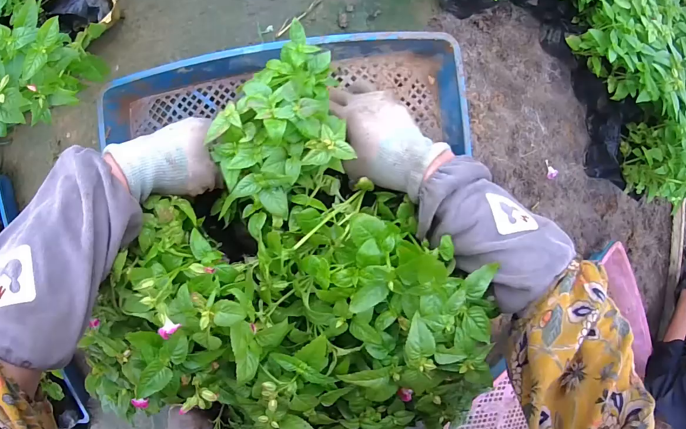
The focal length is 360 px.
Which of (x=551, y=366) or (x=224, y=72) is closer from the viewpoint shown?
(x=551, y=366)

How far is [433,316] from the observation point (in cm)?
24.8

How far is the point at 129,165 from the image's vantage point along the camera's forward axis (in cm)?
23.1

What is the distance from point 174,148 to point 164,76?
0.16 meters

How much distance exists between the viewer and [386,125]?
313mm

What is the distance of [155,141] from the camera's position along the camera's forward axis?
252 mm

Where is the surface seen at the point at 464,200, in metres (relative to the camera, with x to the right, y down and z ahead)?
(0.099, -0.012, 0.284)

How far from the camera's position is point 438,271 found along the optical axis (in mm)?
238

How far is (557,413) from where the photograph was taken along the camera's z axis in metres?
0.20

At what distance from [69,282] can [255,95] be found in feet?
0.64

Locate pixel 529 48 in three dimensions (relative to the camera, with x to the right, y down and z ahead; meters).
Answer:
(0.289, -0.255, 0.460)

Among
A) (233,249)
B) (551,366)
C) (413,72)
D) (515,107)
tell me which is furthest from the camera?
(515,107)

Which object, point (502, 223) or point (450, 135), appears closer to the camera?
point (502, 223)

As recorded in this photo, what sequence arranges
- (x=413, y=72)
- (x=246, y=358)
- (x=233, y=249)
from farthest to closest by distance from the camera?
(x=413, y=72) → (x=233, y=249) → (x=246, y=358)

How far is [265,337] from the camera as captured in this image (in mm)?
258

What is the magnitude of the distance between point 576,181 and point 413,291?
43.1 cm

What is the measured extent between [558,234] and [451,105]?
19.6 centimetres

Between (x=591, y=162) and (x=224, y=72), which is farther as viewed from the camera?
(x=591, y=162)

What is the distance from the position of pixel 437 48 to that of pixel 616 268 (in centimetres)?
50.4

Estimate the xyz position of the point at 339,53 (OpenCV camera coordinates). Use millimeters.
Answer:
(-2, -181, 378)

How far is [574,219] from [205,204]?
0.55 metres

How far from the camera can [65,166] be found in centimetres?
21.8

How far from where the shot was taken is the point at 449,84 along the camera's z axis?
0.38m
